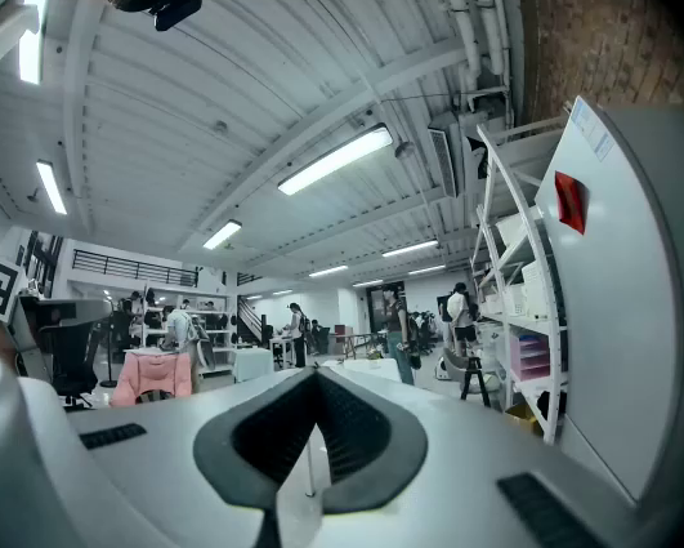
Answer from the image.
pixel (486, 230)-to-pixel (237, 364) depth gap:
1.29 metres
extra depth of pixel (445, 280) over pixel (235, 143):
3.70 metres
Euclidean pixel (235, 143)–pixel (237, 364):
3.24 metres
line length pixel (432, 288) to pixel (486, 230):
4.20 metres
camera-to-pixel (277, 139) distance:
1.67 metres
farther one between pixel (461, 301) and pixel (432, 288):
pixel (432, 288)
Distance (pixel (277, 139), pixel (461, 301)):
4.21 metres
